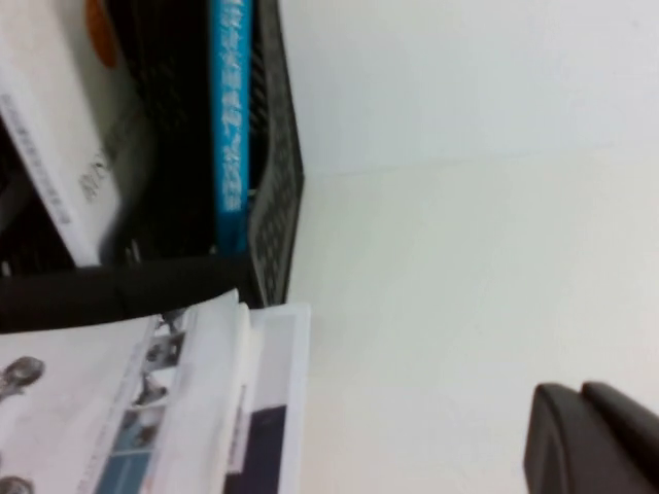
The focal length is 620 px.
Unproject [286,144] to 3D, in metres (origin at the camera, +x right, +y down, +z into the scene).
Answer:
(-0.033, -0.097, 0.523)

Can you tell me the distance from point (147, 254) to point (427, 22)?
1.011 ft

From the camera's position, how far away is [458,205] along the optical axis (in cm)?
54.2

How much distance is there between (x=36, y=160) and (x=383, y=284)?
0.25 metres

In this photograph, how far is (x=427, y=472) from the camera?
0.33m

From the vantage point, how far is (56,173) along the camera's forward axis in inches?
13.65

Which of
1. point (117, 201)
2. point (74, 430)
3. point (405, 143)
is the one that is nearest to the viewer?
point (74, 430)

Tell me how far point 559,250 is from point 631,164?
0.15 metres

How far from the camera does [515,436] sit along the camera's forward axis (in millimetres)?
341

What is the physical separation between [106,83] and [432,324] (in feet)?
0.92

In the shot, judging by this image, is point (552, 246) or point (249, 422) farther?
point (552, 246)

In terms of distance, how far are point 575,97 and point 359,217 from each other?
226 millimetres

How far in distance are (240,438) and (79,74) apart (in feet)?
0.83

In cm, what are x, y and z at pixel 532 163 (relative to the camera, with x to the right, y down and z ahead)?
(19.2, -9.1, 58.3)

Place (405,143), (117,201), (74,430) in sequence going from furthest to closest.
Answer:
(405,143)
(117,201)
(74,430)

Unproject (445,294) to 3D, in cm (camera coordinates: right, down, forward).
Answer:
(8.5, 2.5, 44.6)

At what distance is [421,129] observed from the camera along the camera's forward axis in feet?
1.95

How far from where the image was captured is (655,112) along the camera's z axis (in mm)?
574

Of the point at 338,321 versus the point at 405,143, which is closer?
the point at 338,321

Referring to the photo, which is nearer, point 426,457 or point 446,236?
point 426,457

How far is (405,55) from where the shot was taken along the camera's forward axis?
555 mm

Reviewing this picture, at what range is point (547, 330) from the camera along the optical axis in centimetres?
40.5

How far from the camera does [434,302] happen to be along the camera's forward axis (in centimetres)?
44.2
